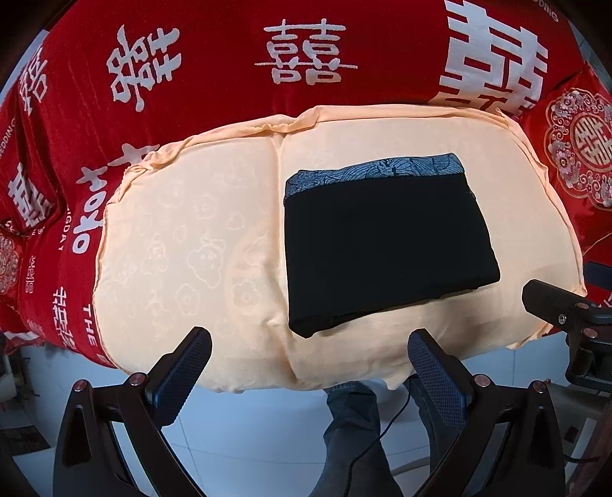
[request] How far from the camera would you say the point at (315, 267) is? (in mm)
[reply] 244 mm
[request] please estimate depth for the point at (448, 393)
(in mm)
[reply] 61 mm
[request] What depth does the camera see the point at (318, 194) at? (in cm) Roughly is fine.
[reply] 26 cm
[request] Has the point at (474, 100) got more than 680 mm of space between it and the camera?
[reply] nope
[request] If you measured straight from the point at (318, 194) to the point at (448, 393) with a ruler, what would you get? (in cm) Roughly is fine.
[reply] 24 cm
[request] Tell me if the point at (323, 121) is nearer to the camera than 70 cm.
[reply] yep
